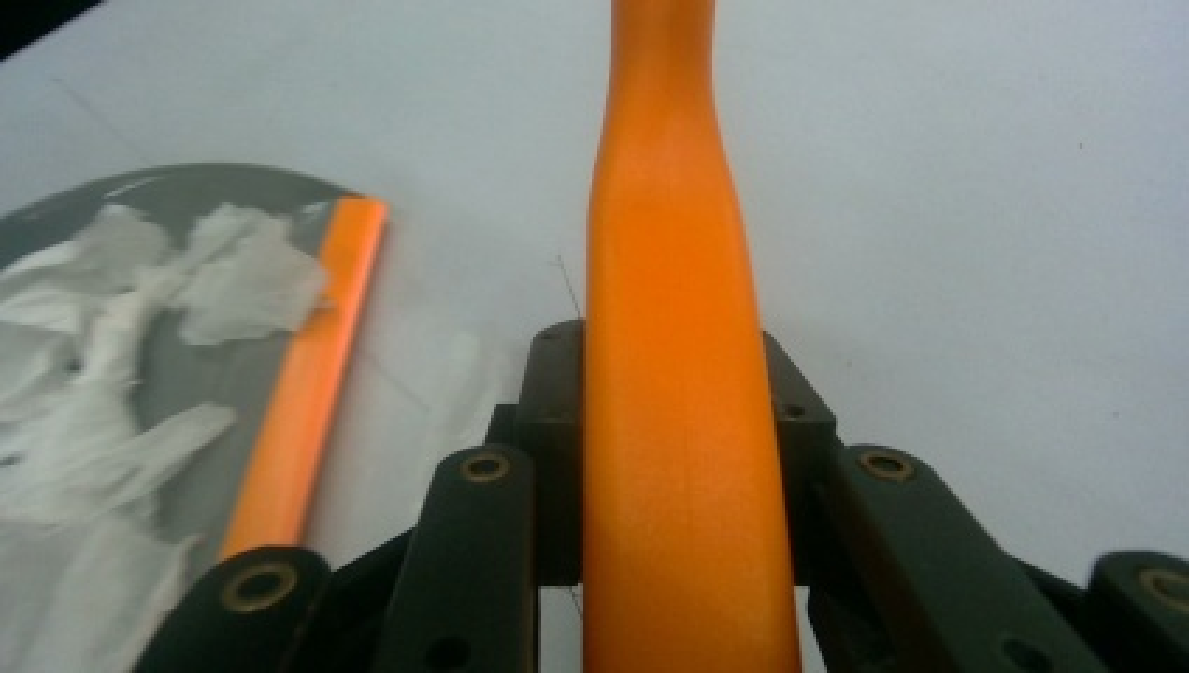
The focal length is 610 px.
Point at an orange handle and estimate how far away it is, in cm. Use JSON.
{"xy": [688, 570], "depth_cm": 6.6}
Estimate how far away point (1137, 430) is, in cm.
15.5
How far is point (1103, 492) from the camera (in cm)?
14.9
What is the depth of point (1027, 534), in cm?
14.7
